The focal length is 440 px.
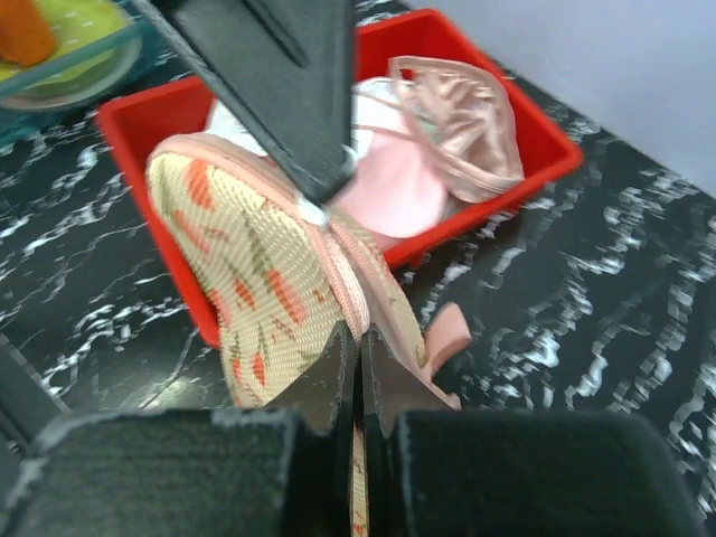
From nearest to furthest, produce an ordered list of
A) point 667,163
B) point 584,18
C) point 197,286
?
point 197,286, point 584,18, point 667,163

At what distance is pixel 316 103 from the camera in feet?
0.394

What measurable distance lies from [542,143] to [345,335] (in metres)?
0.462

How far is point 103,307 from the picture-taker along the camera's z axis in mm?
424

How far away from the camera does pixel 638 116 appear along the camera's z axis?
58.7 cm

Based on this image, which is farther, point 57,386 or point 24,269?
point 24,269

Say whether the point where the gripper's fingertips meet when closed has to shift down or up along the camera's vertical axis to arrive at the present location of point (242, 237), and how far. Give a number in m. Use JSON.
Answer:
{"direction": "up", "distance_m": 0.033}

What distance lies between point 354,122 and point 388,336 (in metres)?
0.067

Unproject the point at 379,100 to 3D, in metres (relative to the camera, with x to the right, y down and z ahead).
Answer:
(0.019, -0.189, 0.477)

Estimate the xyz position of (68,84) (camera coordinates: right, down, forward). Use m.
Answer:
(-0.342, -0.220, 0.504)

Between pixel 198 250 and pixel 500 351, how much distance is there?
34.3 cm

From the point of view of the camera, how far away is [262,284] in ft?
0.593

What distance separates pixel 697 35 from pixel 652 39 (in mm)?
44

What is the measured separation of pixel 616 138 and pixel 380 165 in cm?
39.8

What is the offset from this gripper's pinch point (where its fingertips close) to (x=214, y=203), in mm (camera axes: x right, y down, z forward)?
(-53, -46, 13)

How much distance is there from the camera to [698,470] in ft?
1.375

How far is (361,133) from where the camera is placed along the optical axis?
441 millimetres

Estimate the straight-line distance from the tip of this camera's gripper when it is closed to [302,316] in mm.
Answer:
30

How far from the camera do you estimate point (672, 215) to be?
0.563m

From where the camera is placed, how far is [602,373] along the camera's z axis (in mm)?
454

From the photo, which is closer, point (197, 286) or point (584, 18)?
point (197, 286)

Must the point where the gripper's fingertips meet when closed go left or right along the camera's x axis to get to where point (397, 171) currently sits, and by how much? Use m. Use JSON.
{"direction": "right", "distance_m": 0.037}

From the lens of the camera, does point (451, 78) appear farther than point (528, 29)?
No

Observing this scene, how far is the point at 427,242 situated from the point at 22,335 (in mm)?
387

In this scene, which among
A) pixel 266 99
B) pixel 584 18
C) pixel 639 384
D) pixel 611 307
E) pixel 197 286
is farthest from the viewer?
pixel 584 18

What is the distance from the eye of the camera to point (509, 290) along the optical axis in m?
0.485

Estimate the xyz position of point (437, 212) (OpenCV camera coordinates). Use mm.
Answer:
(75, -61, 436)
